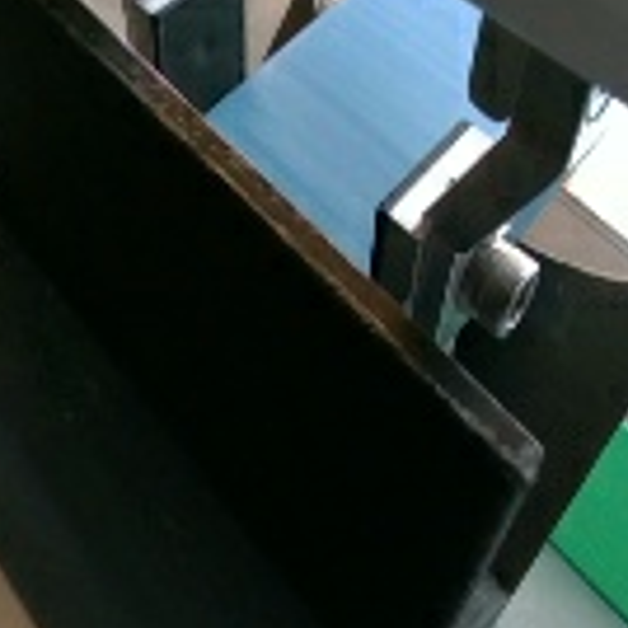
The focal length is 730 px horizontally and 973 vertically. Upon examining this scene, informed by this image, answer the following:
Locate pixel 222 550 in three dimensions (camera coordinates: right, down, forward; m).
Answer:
(-0.014, 0.027, 0.108)

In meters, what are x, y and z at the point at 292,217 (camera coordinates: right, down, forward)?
(-0.003, -0.009, 0.095)

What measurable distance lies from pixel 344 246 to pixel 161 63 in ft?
0.141

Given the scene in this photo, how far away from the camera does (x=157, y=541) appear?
0.318ft

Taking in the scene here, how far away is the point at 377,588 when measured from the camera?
0.100 metres

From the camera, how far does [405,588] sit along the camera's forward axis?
0.096 meters

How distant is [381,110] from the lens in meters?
0.144

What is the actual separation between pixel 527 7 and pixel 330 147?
70 mm

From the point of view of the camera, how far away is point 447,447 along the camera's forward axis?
0.083 metres

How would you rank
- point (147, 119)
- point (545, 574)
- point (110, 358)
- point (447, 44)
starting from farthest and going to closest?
1. point (545, 574)
2. point (447, 44)
3. point (110, 358)
4. point (147, 119)

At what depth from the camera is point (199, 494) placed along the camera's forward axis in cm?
11.7

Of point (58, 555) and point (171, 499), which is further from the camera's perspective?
point (171, 499)

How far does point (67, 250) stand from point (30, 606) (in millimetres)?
69

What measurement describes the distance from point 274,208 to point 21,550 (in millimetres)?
44

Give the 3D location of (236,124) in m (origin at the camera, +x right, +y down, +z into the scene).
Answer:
(-0.015, -0.026, 0.140)

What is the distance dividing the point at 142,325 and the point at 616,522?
257mm

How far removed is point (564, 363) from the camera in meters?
0.172

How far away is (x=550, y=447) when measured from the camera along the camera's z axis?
0.172 m

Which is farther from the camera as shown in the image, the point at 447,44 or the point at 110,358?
the point at 447,44

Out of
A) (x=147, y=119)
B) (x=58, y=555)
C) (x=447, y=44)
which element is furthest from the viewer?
(x=447, y=44)

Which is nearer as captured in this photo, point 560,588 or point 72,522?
point 72,522

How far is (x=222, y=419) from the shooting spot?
0.369 feet

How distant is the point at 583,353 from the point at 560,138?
0.087 meters
